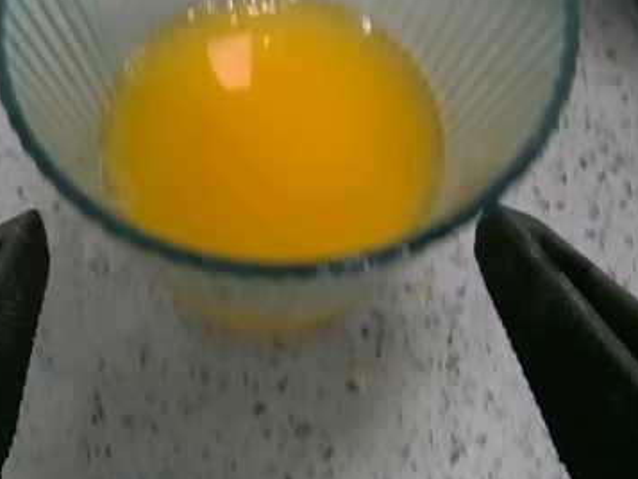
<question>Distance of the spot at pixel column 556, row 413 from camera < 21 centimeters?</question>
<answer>Yes</answer>
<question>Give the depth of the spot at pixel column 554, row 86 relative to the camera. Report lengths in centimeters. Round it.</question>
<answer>Around 9 centimeters</answer>
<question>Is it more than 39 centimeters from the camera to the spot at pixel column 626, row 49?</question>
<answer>No</answer>
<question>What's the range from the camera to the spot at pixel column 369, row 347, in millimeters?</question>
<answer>Around 179 millimeters</answer>
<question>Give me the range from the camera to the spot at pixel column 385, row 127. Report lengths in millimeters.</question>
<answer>Around 126 millimeters</answer>
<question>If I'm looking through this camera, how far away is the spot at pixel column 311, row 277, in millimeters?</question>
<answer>Around 73 millimeters</answer>
